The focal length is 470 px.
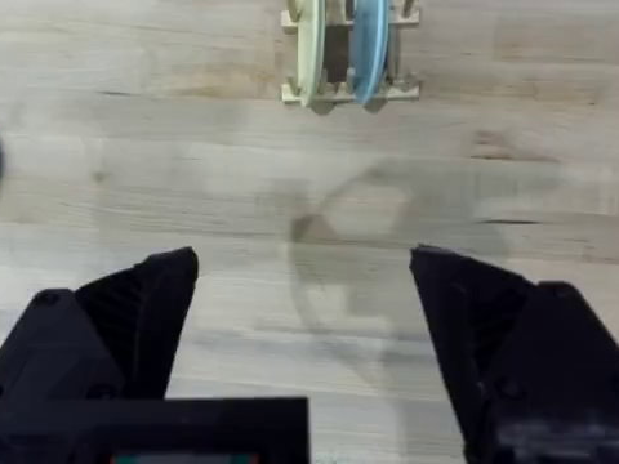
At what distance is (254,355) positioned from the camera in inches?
18.58

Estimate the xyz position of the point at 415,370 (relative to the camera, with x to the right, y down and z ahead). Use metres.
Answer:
(0.103, 0.135, 0.463)

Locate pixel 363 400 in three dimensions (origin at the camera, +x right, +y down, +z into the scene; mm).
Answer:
(52, 166, 468)

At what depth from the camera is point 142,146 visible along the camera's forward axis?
18.38 inches

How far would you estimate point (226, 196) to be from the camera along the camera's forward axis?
46.5 centimetres

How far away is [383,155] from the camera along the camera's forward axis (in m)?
0.45

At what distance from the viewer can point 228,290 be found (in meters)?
0.47

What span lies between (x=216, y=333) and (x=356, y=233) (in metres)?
0.17

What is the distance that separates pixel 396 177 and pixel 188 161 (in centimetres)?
20.4

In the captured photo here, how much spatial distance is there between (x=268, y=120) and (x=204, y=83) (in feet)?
0.24

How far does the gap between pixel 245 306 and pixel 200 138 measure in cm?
17.2

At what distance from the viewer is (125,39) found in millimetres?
461

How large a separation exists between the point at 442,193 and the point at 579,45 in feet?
0.60

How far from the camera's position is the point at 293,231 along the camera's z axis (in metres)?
0.46

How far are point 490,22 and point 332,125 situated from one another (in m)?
0.17

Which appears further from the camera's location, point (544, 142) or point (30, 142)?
point (30, 142)

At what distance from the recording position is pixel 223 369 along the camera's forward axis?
0.47 m

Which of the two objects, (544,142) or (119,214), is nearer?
(544,142)

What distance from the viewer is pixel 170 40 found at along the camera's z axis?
1.505 feet

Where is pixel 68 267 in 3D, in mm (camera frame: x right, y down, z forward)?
(-246, 36, 478)
